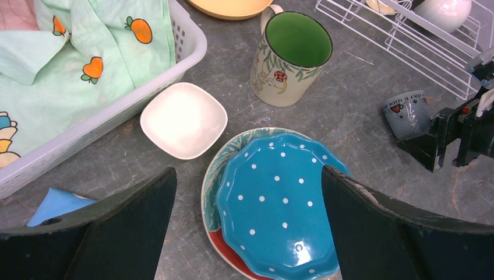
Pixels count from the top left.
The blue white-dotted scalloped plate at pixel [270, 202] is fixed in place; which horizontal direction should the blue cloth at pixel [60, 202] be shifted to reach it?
right
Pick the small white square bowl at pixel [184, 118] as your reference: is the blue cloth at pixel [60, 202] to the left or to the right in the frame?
left
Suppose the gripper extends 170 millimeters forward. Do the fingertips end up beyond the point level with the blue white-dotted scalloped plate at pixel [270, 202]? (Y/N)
Y
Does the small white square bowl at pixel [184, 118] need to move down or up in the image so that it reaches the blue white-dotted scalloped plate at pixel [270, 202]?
down
